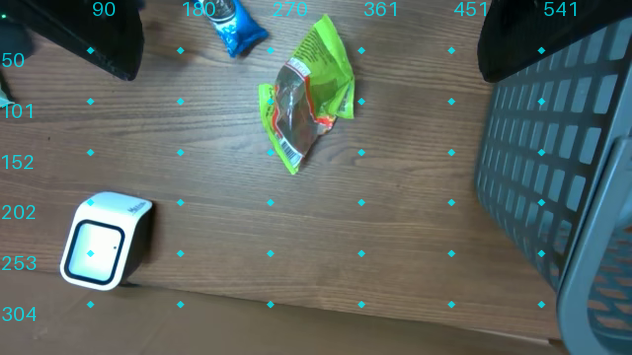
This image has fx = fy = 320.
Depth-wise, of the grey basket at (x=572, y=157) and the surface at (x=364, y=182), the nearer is the grey basket at (x=572, y=157).
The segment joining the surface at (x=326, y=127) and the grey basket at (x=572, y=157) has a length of 282 millimetres.
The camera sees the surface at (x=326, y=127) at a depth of 457 millimetres.
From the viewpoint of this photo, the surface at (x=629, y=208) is 397 millimetres away.
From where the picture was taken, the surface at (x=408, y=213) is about 497 millimetres away.
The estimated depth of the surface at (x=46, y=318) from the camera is 463 millimetres.
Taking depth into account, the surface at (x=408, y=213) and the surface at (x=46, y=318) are 558 millimetres apart.
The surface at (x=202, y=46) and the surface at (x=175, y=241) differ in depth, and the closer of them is the surface at (x=202, y=46).
